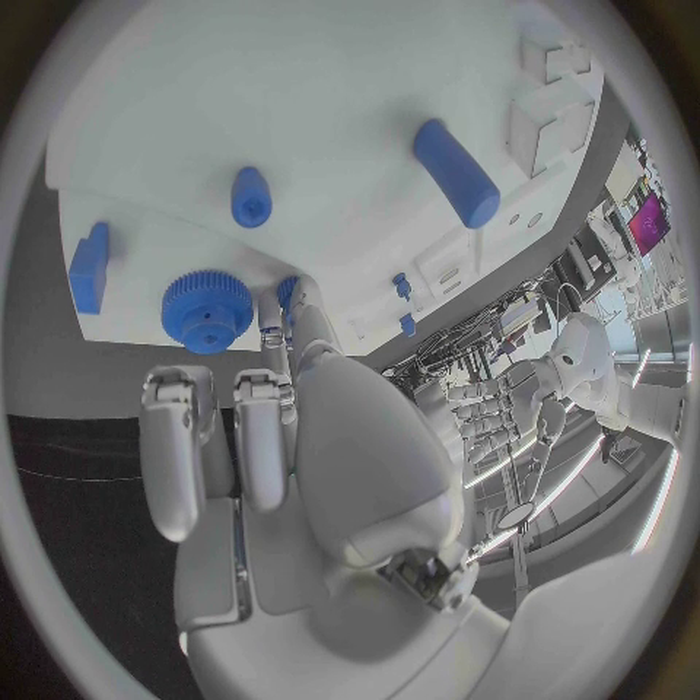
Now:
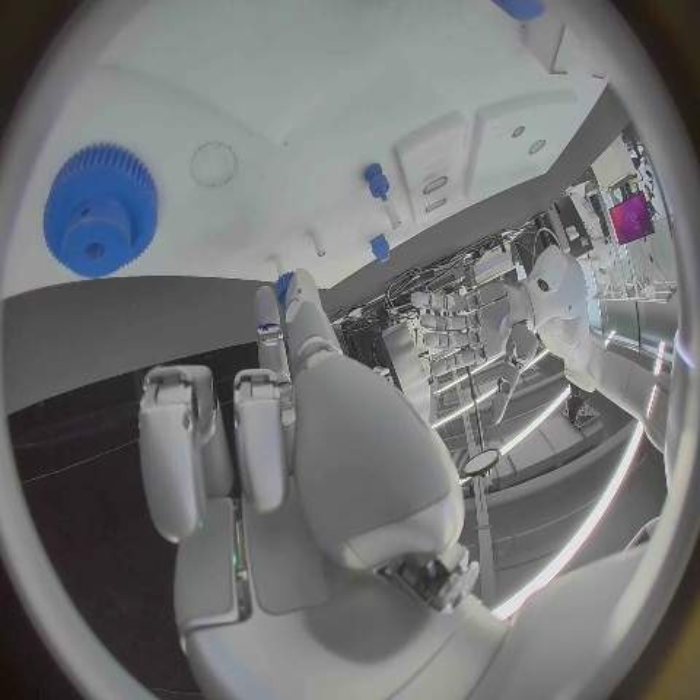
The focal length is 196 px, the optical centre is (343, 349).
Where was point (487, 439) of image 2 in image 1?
[526, 492]
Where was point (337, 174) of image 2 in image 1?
[372, 284]
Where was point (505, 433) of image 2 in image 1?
[546, 486]
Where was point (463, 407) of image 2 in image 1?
[501, 462]
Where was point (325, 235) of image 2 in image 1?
[363, 321]
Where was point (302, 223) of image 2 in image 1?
[346, 316]
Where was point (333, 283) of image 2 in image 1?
[368, 351]
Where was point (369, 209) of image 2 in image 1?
[397, 301]
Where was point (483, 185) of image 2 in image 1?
[492, 262]
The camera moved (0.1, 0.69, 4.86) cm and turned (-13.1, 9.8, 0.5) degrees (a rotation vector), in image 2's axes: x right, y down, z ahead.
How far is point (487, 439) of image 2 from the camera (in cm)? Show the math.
Same point in image 1: (526, 492)
Lens distortion: too large to triangulate
Estimated depth ≈ 335.2 cm
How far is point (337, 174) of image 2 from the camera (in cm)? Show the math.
Same point in image 1: (372, 284)
Lens distortion: too large to triangulate
Estimated depth ≈ 10.9 cm
